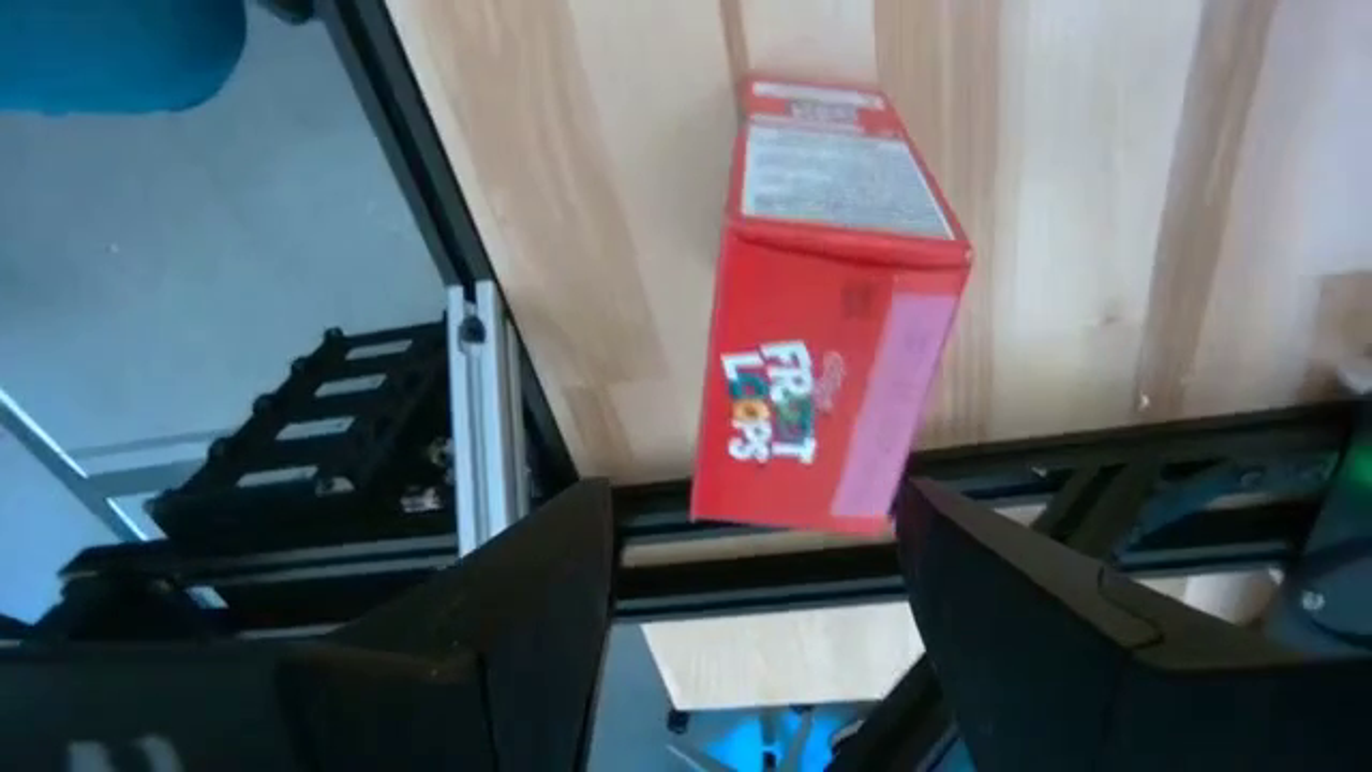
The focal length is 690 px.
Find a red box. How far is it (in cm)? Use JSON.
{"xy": [845, 254], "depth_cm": 11.5}
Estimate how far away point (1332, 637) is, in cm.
29.1
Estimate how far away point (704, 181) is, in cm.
23.4
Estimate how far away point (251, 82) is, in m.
0.99
